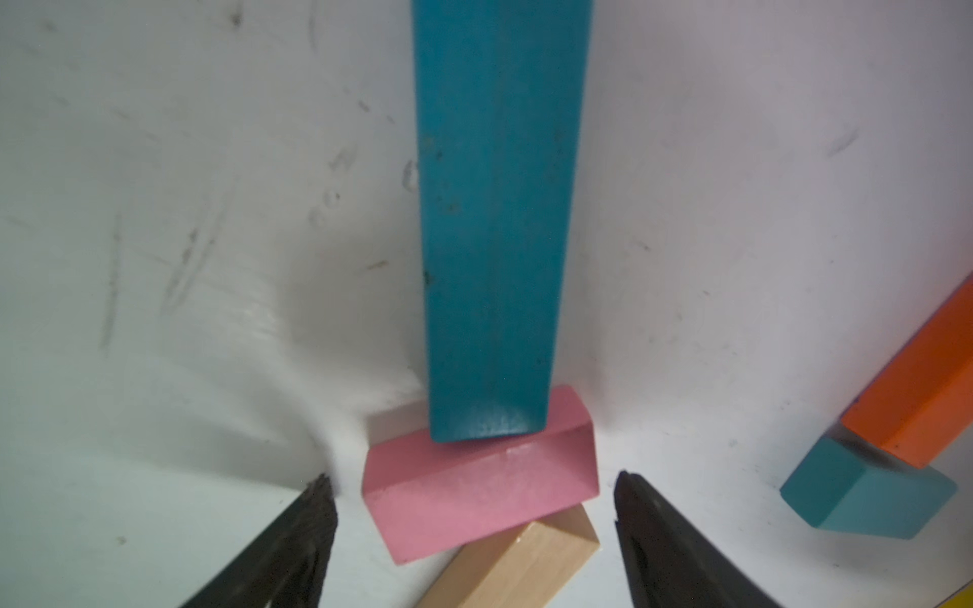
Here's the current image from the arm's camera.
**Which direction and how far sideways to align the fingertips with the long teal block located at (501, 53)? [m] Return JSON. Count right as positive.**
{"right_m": 0.003}

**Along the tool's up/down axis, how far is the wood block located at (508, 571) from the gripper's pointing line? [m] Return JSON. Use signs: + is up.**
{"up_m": -0.027}

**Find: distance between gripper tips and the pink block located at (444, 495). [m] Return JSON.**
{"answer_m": 0.014}

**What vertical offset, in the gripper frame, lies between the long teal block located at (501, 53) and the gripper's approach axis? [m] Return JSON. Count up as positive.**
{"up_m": 0.096}

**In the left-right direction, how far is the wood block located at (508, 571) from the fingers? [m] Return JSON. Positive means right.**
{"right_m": 0.008}

